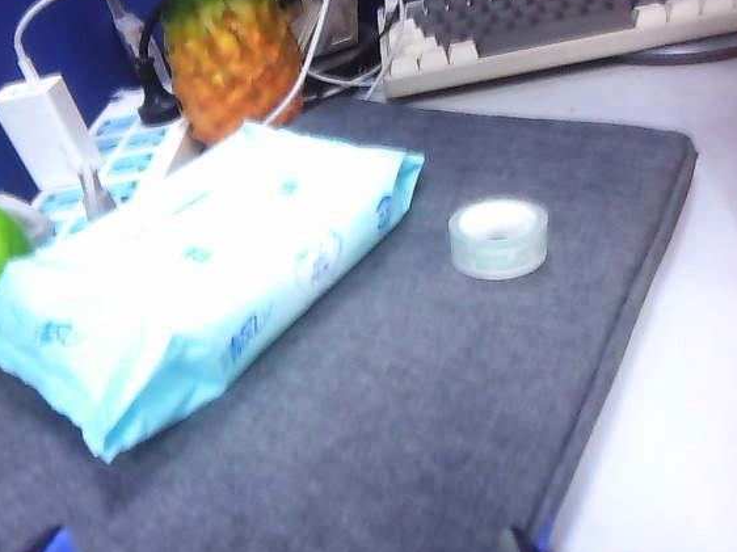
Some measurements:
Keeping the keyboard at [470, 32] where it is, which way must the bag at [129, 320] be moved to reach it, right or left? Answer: right
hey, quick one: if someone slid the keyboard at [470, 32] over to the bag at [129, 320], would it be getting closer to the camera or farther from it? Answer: closer
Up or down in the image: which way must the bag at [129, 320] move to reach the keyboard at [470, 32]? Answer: up
